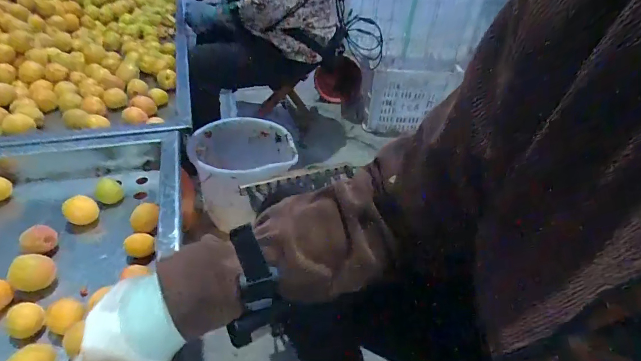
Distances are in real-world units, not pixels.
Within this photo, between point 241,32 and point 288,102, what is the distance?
0.46 m

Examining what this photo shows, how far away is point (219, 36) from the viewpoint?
1150 mm

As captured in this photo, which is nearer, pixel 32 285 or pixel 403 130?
pixel 32 285

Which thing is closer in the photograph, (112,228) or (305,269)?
(305,269)

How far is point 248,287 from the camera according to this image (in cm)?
33.7

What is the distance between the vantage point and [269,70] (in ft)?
4.26

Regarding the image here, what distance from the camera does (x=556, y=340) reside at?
1.203 ft

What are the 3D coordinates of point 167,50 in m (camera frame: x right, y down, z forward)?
(-0.409, -0.346, 1.018)

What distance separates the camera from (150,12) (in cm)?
122.8

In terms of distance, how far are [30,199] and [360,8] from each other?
1.09 meters

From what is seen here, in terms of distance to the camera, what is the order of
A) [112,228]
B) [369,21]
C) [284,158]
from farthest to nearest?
[369,21] > [284,158] > [112,228]

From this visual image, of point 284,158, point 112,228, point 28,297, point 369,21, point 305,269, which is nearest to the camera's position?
point 305,269

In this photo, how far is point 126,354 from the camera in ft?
1.02

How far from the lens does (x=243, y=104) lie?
1539 mm

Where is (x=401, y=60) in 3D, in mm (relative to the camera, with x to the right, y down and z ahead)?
(314, -467, 1482)

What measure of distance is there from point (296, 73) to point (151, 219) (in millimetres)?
901

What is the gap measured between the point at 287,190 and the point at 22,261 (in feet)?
1.63

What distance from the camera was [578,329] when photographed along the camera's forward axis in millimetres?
359

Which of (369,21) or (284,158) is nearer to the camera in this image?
(284,158)

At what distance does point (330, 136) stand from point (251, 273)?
4.729 feet

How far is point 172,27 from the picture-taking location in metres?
1.17

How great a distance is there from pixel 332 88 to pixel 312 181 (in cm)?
68.4

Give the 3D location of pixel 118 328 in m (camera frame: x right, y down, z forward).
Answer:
(-0.165, 0.121, 0.312)
